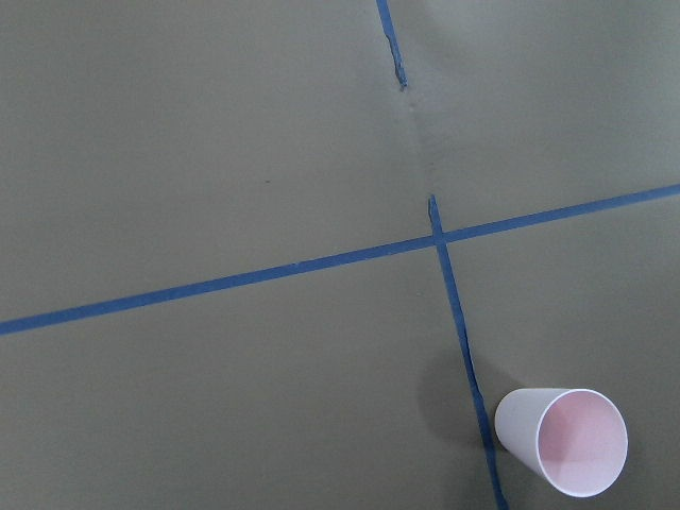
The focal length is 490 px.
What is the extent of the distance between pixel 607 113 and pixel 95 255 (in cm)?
50.4

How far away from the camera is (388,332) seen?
0.433 m

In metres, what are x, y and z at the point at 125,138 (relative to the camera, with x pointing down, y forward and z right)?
(-0.100, 0.413, -0.179)

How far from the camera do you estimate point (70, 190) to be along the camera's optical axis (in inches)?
15.72

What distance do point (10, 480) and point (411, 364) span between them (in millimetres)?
324

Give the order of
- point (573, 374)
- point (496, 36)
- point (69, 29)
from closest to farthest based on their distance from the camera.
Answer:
point (69, 29) < point (573, 374) < point (496, 36)

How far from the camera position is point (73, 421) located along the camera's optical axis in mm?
378

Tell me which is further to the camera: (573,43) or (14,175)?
(573,43)

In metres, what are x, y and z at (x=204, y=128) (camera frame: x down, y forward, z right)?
(-0.112, 0.426, -0.117)

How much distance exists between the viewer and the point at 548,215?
1.566 ft

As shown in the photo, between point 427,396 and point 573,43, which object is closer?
point 427,396

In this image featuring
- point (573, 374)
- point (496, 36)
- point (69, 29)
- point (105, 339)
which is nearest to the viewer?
point (105, 339)

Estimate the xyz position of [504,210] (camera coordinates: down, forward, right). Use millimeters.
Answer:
(-45, 469, 155)

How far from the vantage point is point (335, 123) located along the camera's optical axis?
17.67 inches

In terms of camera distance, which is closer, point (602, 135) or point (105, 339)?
point (105, 339)

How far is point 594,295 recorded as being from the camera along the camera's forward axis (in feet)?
1.559

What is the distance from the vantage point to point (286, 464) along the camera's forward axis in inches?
15.87

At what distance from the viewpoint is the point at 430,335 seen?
0.440m

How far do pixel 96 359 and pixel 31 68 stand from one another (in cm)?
24.5

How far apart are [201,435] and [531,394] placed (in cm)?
26.9

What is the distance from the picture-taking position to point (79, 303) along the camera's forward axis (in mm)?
390

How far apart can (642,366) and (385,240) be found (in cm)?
28.0

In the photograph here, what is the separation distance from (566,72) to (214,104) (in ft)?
1.156
